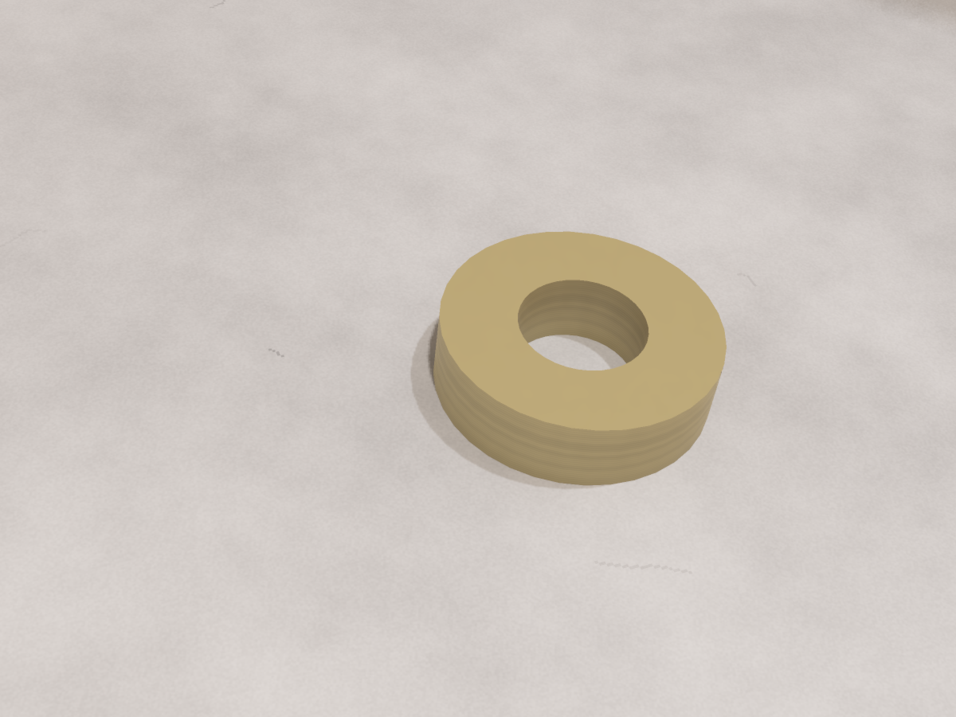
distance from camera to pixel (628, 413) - 31 cm
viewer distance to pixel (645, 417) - 31 cm
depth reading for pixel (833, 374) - 36 cm
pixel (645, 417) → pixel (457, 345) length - 5 cm
